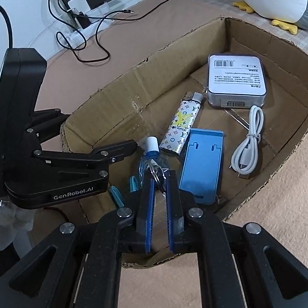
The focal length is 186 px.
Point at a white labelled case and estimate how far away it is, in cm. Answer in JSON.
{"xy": [237, 82], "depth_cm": 18.8}
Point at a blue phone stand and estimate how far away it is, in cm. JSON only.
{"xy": [204, 166], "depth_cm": 17.6}
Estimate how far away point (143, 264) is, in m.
0.106
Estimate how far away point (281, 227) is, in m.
0.134
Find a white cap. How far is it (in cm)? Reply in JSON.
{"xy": [152, 144], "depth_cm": 19.2}
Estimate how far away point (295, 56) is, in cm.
15.8
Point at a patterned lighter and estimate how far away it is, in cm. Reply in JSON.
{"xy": [183, 127], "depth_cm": 19.7}
